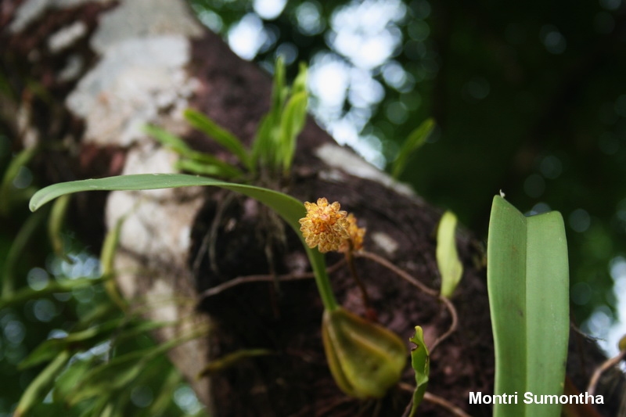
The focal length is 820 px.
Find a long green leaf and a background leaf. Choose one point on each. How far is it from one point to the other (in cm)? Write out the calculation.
Long green leaf: at (189, 181), depth ≈ 19.8 cm
Background leaf: at (447, 254), depth ≈ 26.6 cm
Difference across the image ≈ 7.7 cm
Depth difference = 26.6 - 19.8 = 6.8 cm
Total distance = √(difference across the image² + depth difference²) = √(7.7² + 6.8²) = 10.3 cm
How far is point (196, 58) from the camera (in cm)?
38.3
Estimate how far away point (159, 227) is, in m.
0.339
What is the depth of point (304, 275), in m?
0.282
